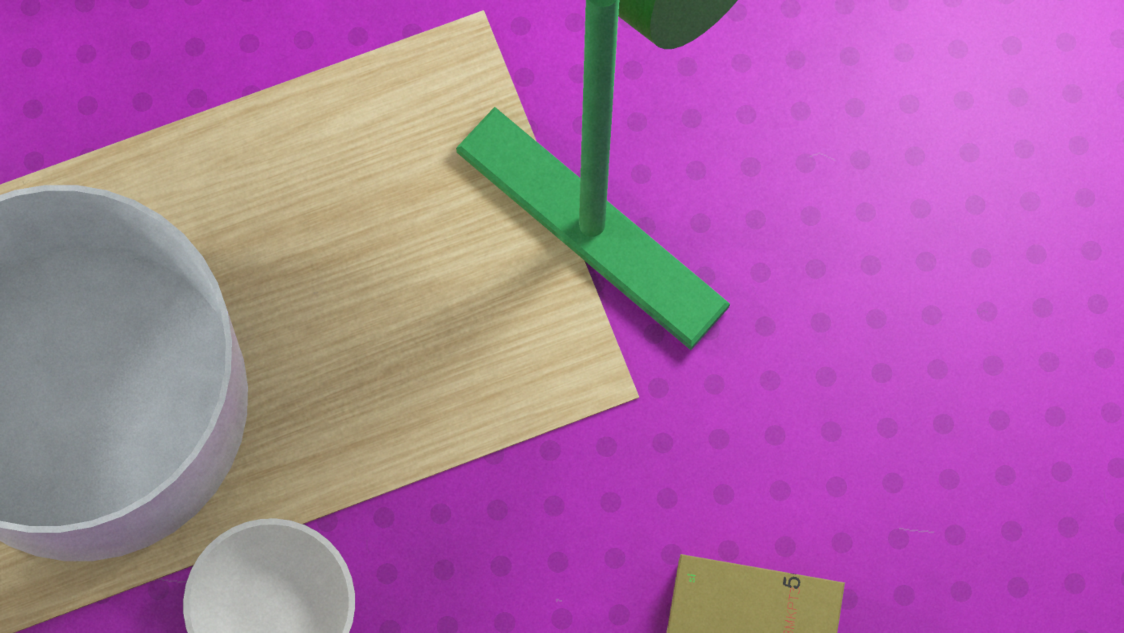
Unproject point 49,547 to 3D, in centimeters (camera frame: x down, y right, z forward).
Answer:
(11.2, -24.8, 134.2)

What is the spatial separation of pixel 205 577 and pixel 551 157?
0.910 feet

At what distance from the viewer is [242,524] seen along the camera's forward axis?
4.486ft

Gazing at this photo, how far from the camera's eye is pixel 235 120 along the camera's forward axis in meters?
1.446

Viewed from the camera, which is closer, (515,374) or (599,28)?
(599,28)

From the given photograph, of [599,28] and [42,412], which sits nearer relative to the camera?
[599,28]

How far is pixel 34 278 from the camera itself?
142.0 cm

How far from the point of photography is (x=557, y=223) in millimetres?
1420

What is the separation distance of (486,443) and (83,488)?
20.3 cm

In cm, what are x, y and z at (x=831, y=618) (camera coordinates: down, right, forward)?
(14.7, 13.1, 135.5)

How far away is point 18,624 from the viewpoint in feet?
4.526

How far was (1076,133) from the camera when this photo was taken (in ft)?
4.750

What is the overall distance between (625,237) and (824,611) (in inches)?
8.54

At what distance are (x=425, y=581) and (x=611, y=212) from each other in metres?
0.211

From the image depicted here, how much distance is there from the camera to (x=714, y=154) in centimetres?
144.4

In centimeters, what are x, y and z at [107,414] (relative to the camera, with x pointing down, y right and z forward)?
(5.0, -22.9, 140.2)

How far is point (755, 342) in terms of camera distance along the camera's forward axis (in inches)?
55.87

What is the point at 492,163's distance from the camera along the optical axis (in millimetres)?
1428

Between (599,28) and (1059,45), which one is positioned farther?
(1059,45)

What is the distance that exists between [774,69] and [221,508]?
367 millimetres

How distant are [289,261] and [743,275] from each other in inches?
9.18
